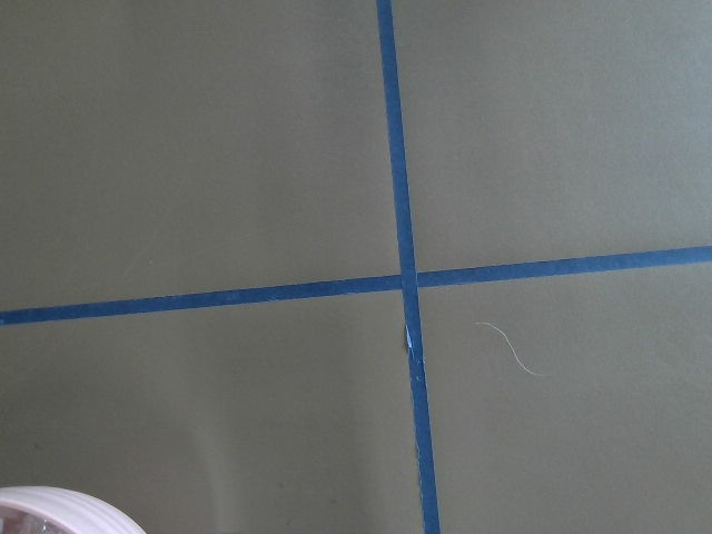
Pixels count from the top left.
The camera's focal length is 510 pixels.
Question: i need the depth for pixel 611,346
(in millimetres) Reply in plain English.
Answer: It's 332 millimetres away.

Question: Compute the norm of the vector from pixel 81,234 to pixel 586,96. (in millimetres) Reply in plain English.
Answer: Roughly 361 millimetres in a straight line.

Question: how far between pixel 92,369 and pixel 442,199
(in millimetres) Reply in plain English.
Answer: About 267 millimetres apart.

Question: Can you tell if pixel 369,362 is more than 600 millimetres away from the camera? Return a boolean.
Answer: false

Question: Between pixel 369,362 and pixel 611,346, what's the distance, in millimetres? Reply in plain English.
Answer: Close to 156 millimetres.

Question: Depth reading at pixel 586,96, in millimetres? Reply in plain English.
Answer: Roughly 345 millimetres from the viewpoint.

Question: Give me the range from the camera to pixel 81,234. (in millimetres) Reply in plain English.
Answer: Around 363 millimetres.

